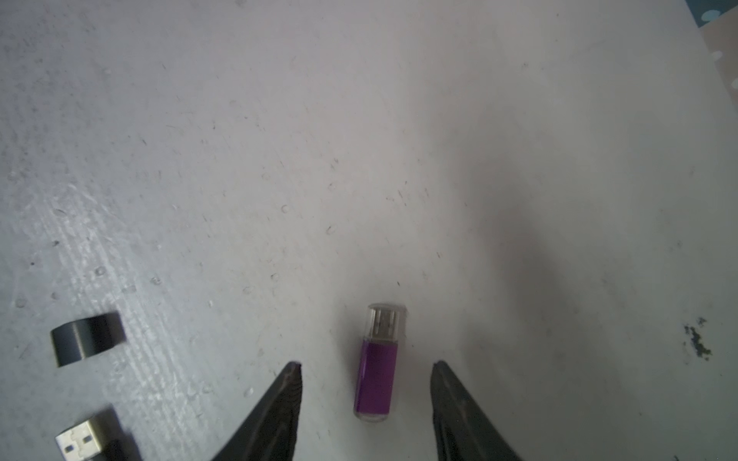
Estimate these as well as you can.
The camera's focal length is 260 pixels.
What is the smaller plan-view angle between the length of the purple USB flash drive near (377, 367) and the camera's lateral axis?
77°
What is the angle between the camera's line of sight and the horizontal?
76°
